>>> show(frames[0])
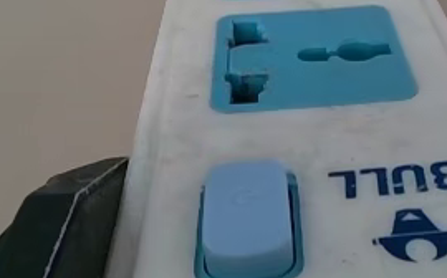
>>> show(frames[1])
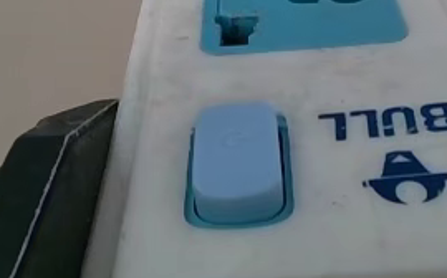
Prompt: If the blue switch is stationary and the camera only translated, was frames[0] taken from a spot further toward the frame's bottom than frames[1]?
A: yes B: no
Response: B: no

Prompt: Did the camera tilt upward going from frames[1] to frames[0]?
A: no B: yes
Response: B: yes

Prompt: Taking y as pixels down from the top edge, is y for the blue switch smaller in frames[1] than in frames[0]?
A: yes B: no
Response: A: yes

